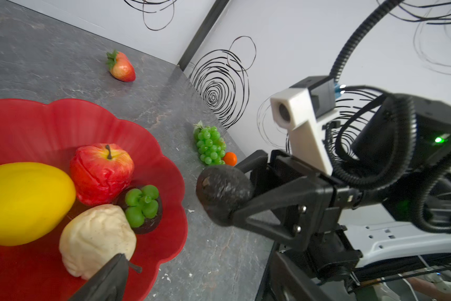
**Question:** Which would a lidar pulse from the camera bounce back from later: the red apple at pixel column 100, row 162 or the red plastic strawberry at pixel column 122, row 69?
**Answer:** The red plastic strawberry

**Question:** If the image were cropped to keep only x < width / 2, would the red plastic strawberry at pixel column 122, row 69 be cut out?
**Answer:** No

